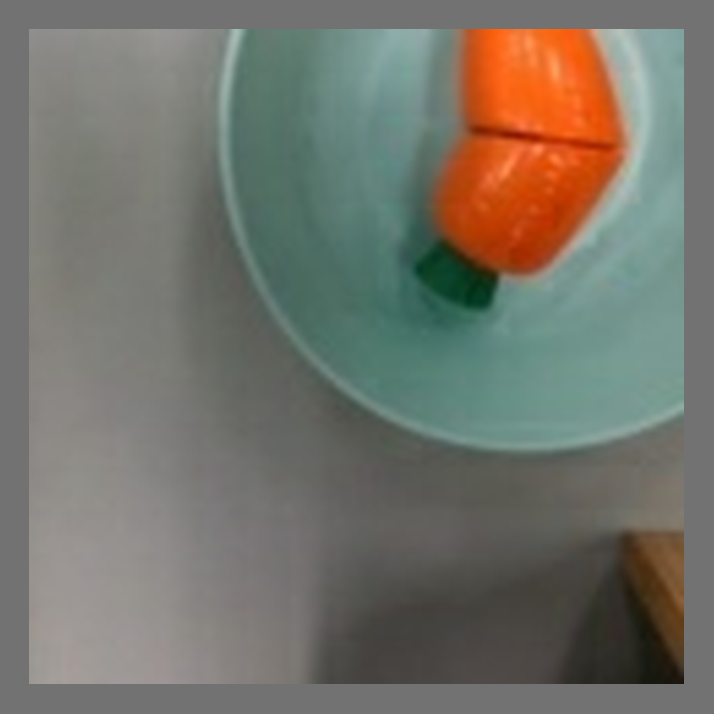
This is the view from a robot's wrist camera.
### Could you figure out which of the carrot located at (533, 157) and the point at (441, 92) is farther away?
point at (441, 92)

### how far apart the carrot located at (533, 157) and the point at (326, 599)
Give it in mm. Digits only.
148

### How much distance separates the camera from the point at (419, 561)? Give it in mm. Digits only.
251

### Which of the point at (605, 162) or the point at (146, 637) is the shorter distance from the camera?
point at (605, 162)

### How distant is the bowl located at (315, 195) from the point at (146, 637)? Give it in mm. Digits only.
147

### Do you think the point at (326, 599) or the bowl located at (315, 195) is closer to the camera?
bowl located at (315, 195)

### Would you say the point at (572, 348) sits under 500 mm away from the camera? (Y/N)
Y.

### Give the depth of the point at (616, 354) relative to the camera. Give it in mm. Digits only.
199

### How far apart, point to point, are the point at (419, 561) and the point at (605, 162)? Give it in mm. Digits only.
131

